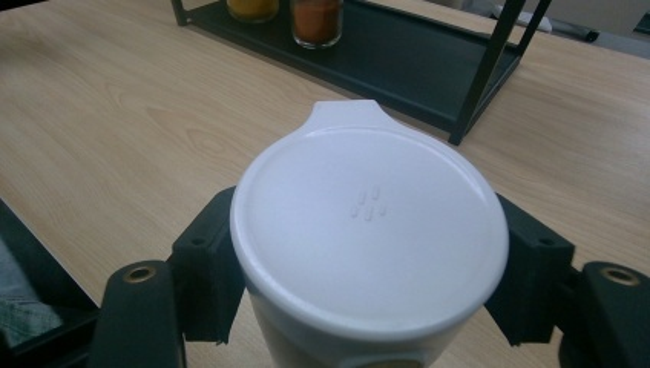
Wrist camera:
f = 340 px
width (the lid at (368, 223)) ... 60 mm
